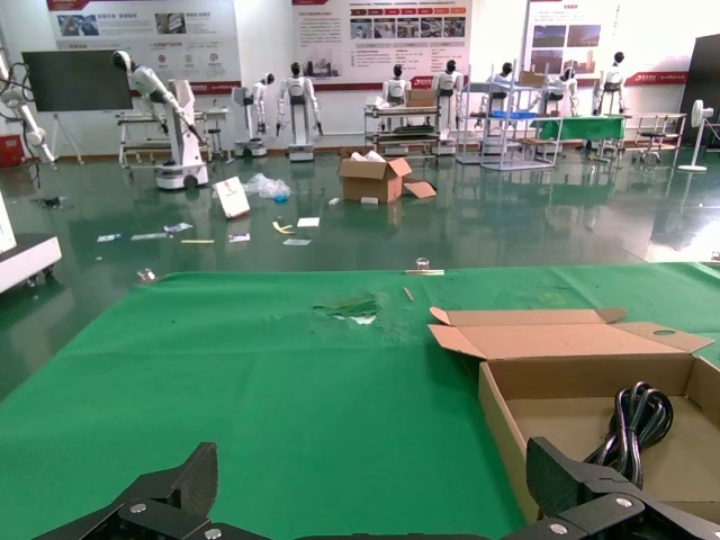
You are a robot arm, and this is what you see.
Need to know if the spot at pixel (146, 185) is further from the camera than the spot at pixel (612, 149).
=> no
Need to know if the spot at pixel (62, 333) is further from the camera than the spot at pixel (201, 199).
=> no
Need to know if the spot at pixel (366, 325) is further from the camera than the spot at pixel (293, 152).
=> no
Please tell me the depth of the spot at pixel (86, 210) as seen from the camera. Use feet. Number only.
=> 12.9
